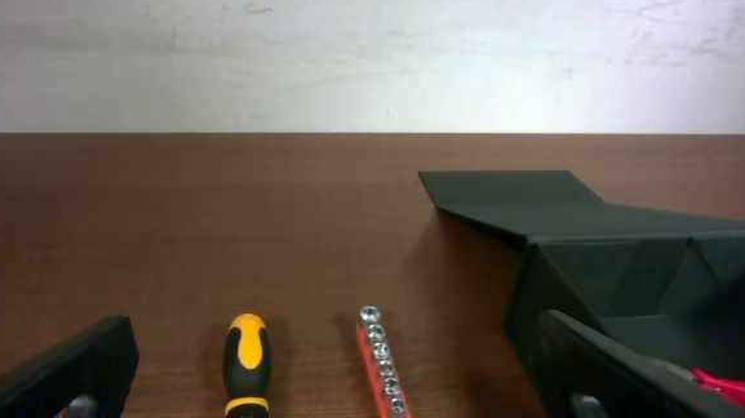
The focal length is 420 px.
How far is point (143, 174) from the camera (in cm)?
50.9
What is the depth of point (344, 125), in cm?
64.0
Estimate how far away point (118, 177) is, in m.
0.500
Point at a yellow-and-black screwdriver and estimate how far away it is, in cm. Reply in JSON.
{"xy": [248, 364], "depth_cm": 25.4}
